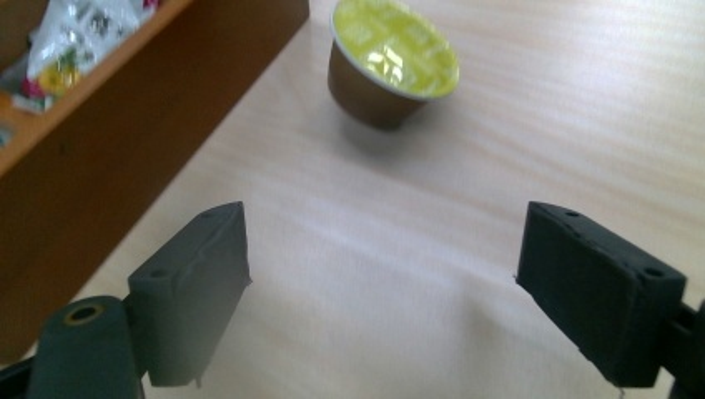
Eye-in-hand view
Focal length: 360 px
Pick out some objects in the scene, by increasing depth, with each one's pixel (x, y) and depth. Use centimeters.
1. brown wooden box: [75, 177], 11.1 cm
2. clear plastic bag: [73, 37], 13.0 cm

